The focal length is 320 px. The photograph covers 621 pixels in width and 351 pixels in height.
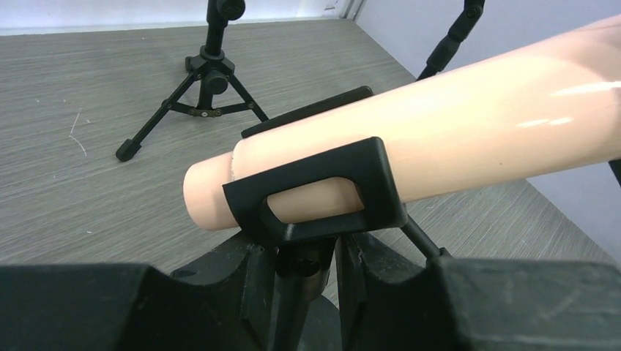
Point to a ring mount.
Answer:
(209, 80)

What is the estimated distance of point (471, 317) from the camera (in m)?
0.03

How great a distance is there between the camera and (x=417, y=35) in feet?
2.00

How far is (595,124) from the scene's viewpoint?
67 millimetres

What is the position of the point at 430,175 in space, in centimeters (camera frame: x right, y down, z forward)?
(2.9, -0.1, 7.7)

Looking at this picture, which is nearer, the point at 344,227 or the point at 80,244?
the point at 344,227

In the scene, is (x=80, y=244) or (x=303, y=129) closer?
(x=303, y=129)

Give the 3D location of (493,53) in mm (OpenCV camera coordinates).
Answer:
(307, -208, 527)

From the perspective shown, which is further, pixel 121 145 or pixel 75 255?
pixel 121 145

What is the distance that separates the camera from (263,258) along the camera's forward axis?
92 mm

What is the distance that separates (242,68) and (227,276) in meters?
0.42

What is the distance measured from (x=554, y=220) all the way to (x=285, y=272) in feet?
1.77

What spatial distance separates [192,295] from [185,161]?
0.986ft

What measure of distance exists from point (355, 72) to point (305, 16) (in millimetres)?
183

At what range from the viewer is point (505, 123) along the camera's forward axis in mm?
69

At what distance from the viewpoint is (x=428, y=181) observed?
78 mm

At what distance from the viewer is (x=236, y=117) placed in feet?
1.26

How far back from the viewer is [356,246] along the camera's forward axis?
9.6 cm
